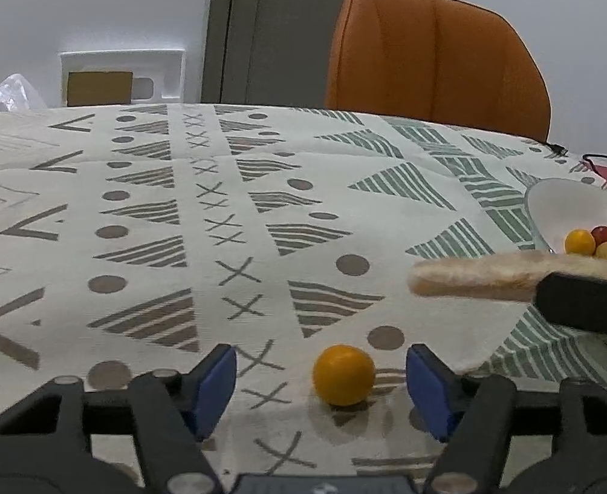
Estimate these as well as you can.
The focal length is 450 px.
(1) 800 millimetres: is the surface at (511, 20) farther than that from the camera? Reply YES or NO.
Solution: YES.
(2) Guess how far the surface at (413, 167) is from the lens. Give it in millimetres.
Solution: Roughly 361 millimetres.
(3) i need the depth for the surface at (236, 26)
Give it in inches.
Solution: Roughly 56.2 inches.
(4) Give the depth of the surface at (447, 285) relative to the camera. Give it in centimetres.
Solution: Roughly 15.7 centimetres.
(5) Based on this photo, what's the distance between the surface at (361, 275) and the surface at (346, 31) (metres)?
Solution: Roughly 0.497 metres.
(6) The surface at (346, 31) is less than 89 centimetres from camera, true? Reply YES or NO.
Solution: YES.
